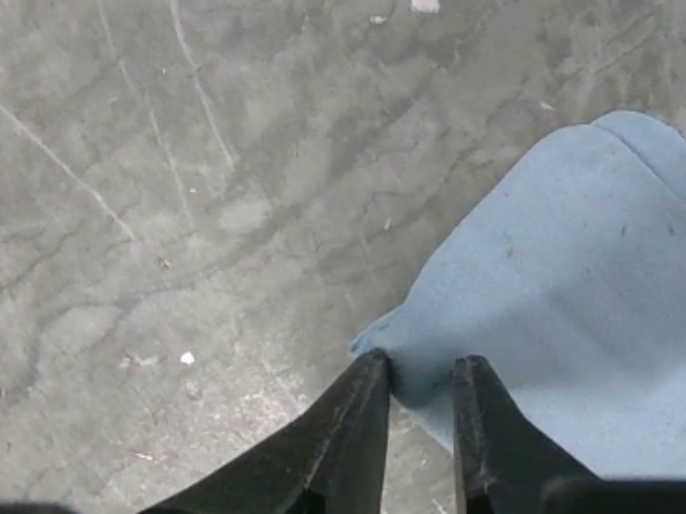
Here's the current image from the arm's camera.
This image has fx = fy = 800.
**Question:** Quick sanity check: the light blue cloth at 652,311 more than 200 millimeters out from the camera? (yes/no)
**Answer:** no

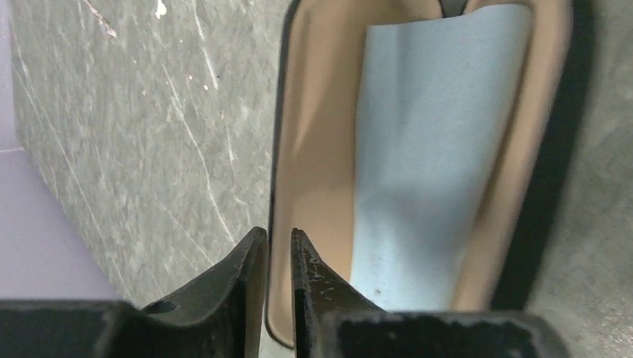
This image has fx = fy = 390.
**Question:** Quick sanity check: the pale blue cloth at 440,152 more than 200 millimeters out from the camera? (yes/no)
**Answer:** no

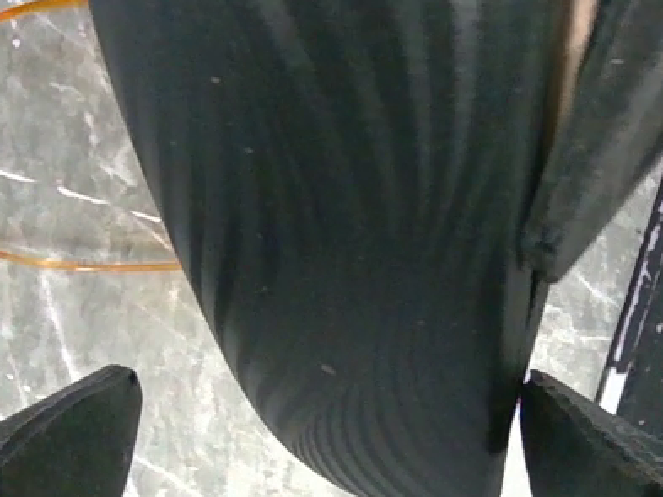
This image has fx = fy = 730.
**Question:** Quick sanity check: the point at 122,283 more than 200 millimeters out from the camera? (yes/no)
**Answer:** yes

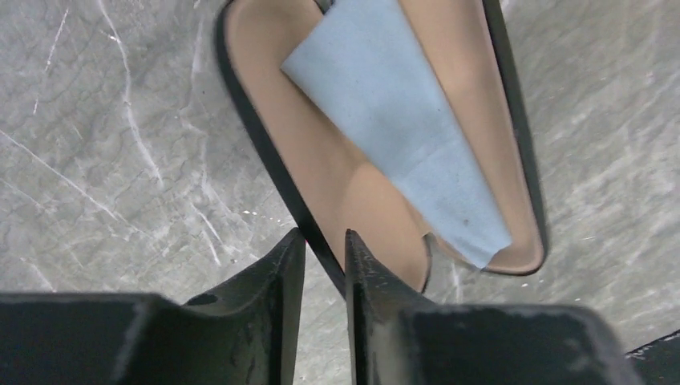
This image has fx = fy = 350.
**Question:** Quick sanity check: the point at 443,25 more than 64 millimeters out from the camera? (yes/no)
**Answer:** yes

